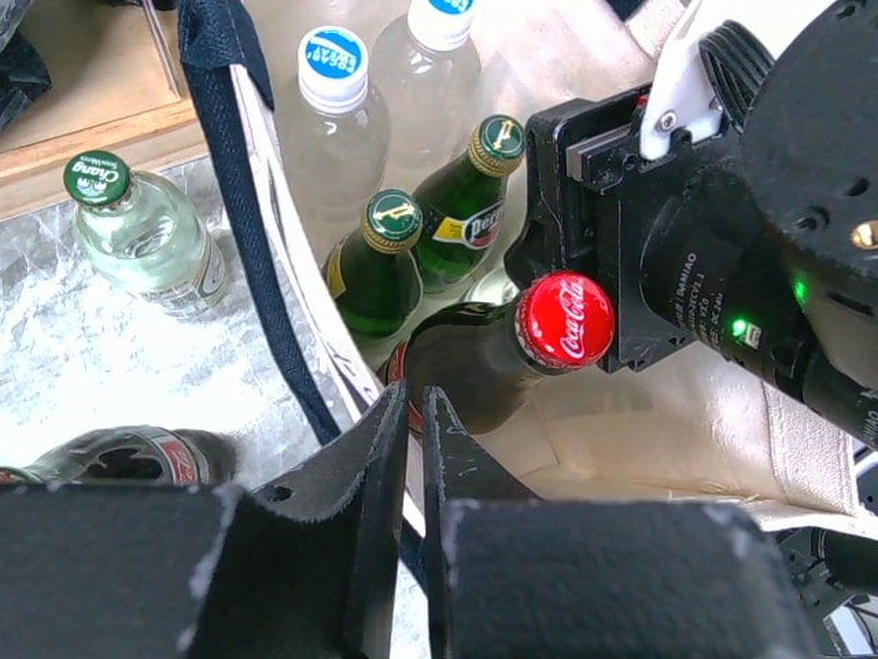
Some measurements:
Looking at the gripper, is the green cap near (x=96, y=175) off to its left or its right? Left
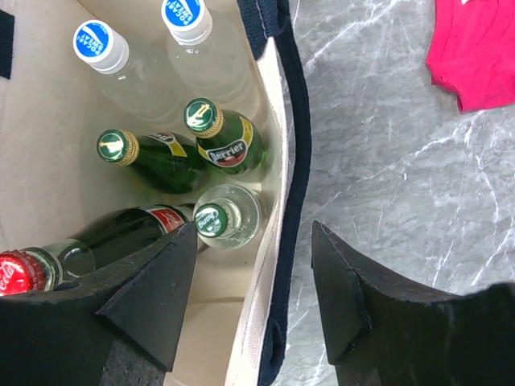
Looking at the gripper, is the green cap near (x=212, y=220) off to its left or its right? Left
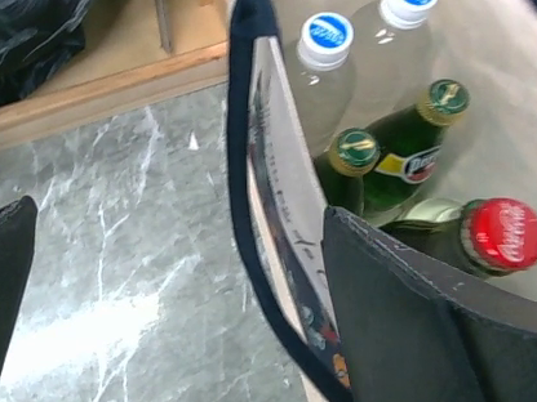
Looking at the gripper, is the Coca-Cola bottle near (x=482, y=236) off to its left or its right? Right
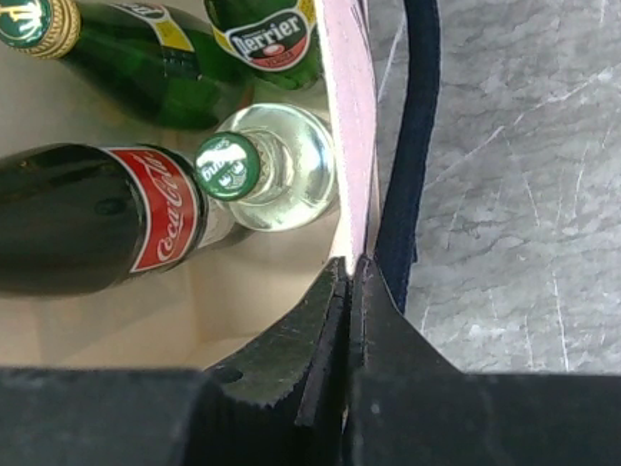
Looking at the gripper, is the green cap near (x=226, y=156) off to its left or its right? Left
